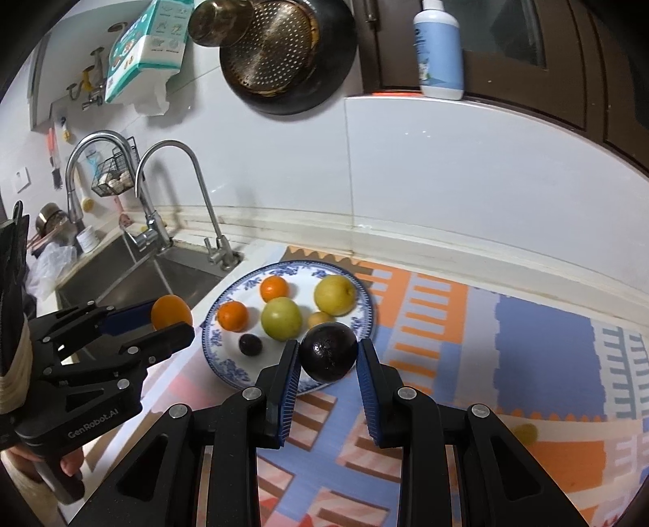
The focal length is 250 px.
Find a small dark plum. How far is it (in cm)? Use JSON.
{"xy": [250, 345], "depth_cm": 25.9}
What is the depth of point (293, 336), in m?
0.272
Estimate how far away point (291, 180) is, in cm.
38.8
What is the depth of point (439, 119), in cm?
23.5
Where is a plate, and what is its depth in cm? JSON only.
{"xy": [367, 320], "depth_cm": 27.9}
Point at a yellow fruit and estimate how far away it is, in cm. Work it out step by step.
Pixel: (335, 295)
Endpoints: (313, 296), (357, 296)
Size in the image = 357 − 313 = 44 px
Actual size ≈ 5.1 cm
Distance = focal length × actual size ÷ size in the image = 250 × 5.1 ÷ 44 = 29.0 cm
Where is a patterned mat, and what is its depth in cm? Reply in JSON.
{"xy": [527, 345], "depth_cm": 22.8}
